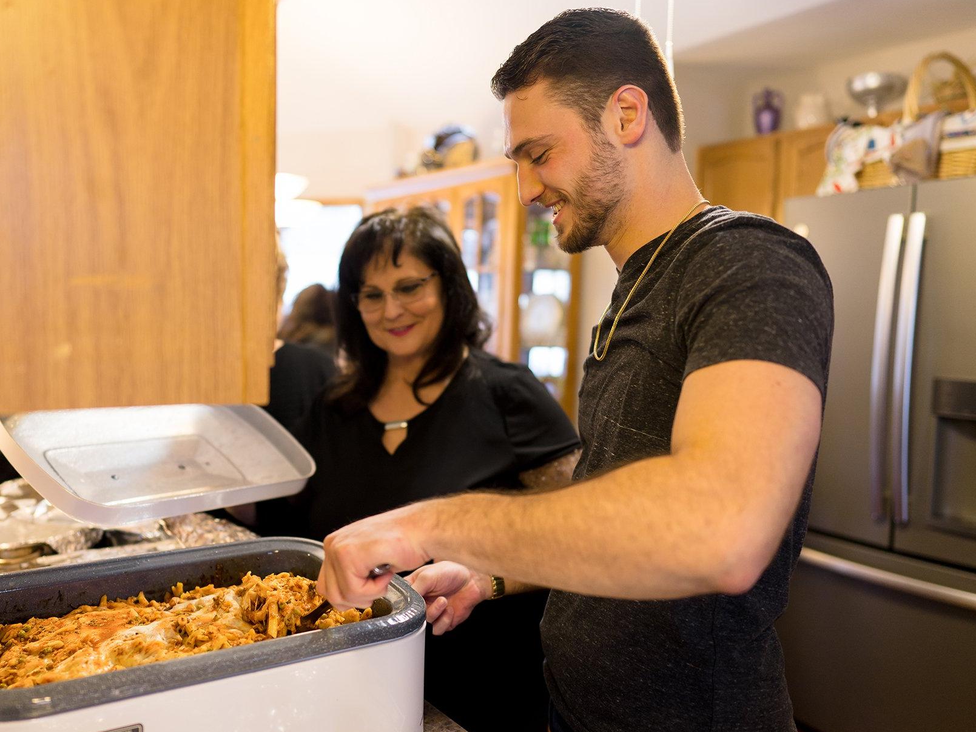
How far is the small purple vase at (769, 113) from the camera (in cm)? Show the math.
Opposite edges: (768, 87), (765, 134)
Physical size ≈ 21.2 cm
Apparent size = √((768 − 765)² + (134 − 87)²) = 47 px
Focal length ≈ 820 px
Distance = focal length × physical size ÷ apparent size = 820 × 21.2 ÷ 47 = 369.9 cm
